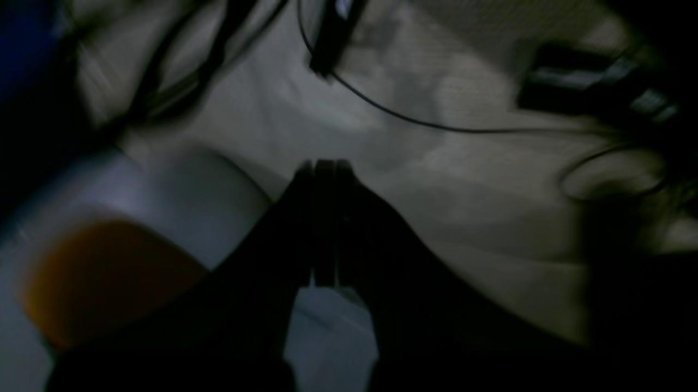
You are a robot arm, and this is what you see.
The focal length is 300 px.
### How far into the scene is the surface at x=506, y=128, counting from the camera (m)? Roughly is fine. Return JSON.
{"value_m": 0.19}

